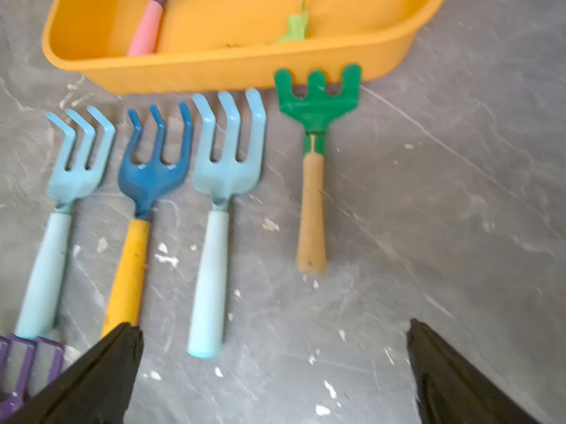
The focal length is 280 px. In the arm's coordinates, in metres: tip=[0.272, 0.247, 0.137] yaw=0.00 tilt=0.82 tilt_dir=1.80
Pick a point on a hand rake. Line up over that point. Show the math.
Hand rake: pixel (316, 110)
Going straight down, the gripper lands at: (304, 305)
Error right in the picture ≈ 0.018 m
Error up in the picture ≈ 0.151 m
Picture right, in the arm's axes = (cos(yaw), sin(yaw)) = (cos(0.00), sin(0.00)) = (1.000, 0.000)
Picture up, in the arm's axes = (-sin(yaw), cos(yaw)) = (0.000, 1.000)
Move = error right × picture right + error up × picture up = 0.018 × (1.000, 0.000) + 0.151 × (0.000, 1.000) = (0.018, 0.151) m
New position = tip + move = (0.272, 0.247) + (0.018, 0.151) = (0.290, 0.398) m
Distance to move = √(0.018² + 0.151²) = 0.152 m
Already lined up (within 0.02 m)? 0.152 ≥ 0.02, so no
